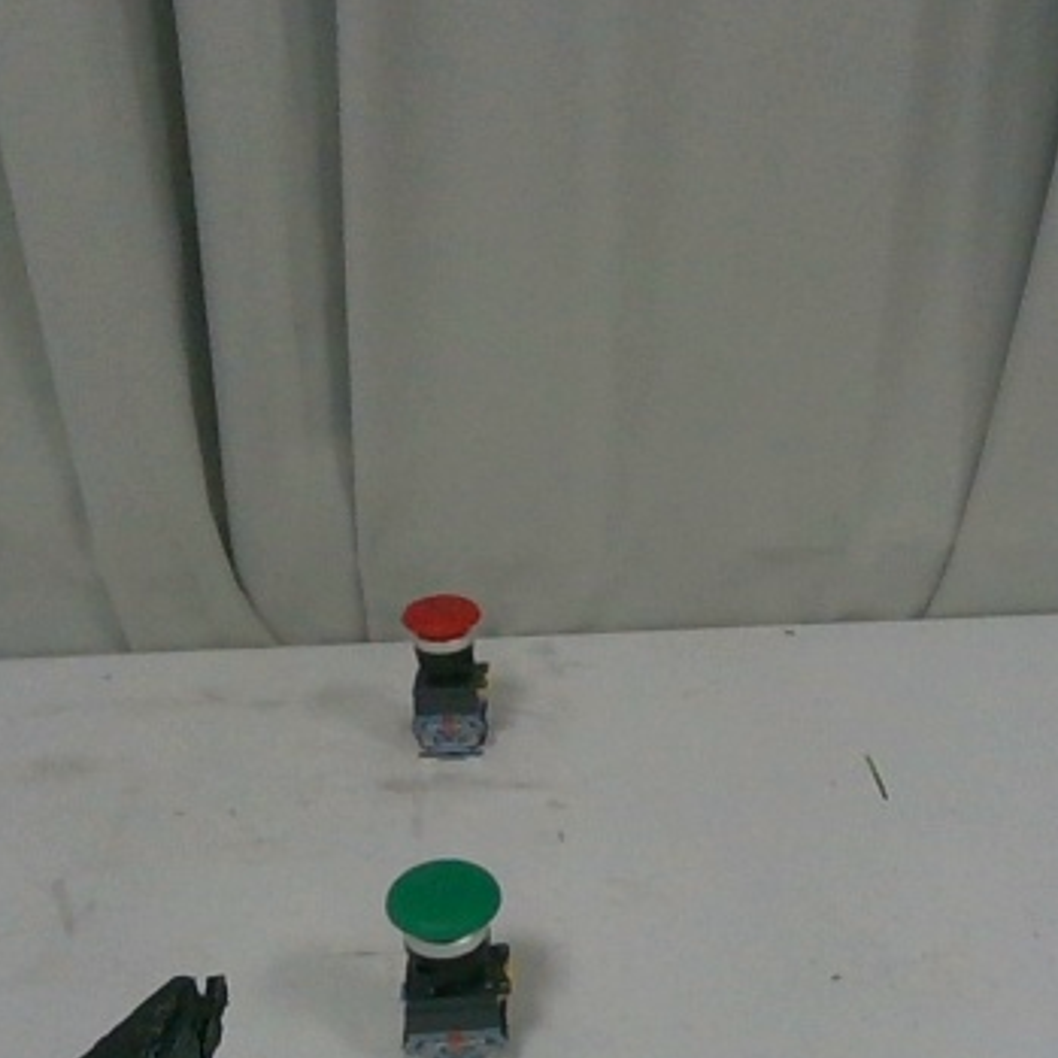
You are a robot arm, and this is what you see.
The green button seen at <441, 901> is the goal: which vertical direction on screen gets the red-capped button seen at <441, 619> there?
Down.
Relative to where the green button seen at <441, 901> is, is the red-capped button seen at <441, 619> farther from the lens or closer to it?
Farther.
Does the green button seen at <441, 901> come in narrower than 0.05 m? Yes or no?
Yes.
